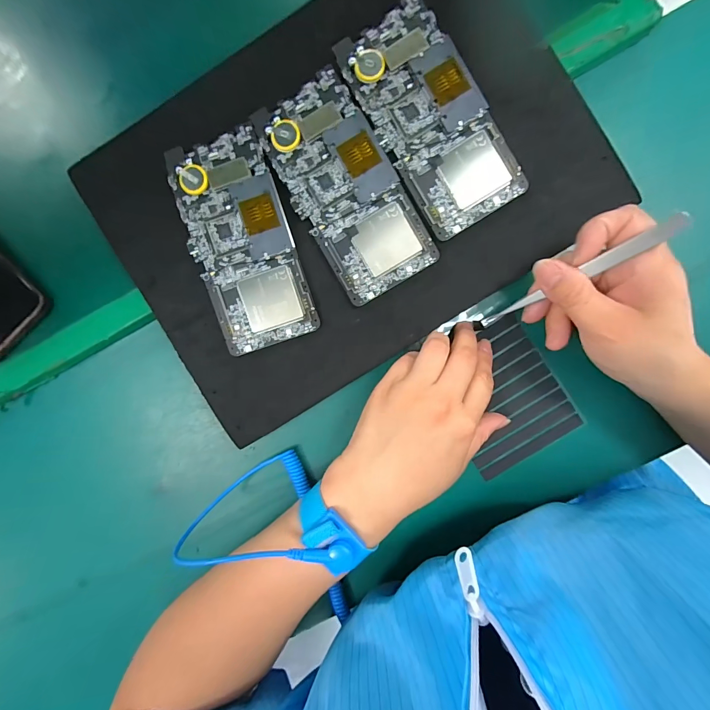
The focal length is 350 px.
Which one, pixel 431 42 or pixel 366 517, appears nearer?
pixel 366 517

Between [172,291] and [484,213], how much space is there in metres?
0.237

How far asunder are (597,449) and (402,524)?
0.169m

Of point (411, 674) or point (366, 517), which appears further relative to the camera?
point (366, 517)

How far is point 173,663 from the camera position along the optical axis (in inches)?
8.79

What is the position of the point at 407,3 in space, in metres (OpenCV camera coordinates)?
(0.036, -0.239, 0.237)

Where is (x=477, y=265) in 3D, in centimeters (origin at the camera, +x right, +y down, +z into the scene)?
(8.9, -6.5, 25.3)

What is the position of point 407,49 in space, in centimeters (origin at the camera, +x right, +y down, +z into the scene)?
(3.6, -20.9, 23.8)

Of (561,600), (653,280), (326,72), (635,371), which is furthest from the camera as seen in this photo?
(326,72)

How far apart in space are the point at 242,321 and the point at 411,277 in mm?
131

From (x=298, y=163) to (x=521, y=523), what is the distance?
28.5cm

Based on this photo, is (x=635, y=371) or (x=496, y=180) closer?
(x=635, y=371)

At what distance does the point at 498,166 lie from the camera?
243 mm

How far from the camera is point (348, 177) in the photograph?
24.9cm

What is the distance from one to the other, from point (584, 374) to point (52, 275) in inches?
16.98

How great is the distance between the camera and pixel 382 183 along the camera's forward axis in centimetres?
24.8

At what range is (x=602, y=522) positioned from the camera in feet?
0.676

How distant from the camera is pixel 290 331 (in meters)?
0.262

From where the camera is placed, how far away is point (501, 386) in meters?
0.286

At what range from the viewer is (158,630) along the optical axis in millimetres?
242

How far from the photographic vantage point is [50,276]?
27.8 centimetres

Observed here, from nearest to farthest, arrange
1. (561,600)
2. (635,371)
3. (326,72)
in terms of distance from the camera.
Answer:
(561,600)
(635,371)
(326,72)

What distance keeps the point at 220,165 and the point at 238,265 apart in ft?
0.234
